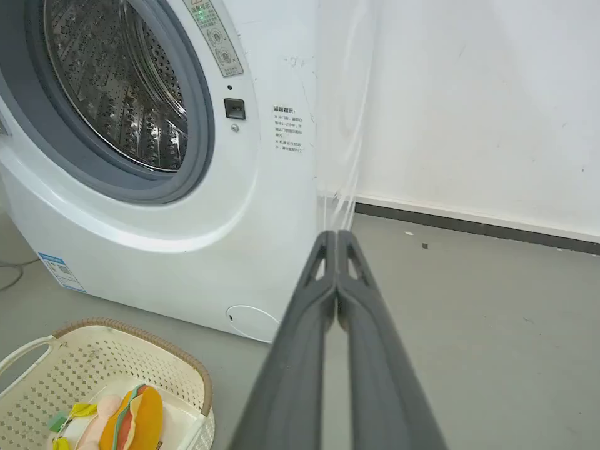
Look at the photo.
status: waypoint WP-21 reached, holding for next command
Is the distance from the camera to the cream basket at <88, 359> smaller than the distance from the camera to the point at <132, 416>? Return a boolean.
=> False
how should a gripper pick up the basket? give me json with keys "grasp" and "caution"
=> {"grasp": "close the fingers around the handle or the rim and lift slowly", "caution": "keep it level so the things inside don't tip out"}
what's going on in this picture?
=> a gray two-fingered gripper points toward a gray floor, with an open white front-loading washing machine and a cream basket of colorful items nearby.
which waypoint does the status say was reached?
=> the status says waypoint WP-21 was reached.
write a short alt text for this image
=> a robot gripper in front of a white front-loading washer, with a basket on the floor.
